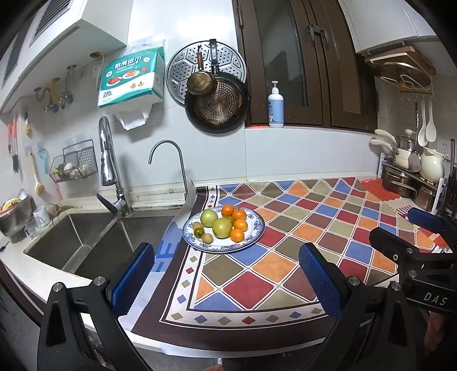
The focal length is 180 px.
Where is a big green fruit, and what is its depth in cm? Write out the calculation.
Position in the image: (208, 217)
Edges: (203, 224), (213, 210)
Size in pixels = sqrt((213 - 203)**2 + (224 - 210)**2) = 17 px
Real size ~ 4.7 cm
Distance = focal length * real size / size in pixels = 180 * 4.7 / 17 = 49.8 cm
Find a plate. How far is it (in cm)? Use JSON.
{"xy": [256, 224], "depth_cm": 46.7}
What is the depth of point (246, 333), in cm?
20.1
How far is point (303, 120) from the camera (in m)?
0.66
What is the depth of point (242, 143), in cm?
63.7
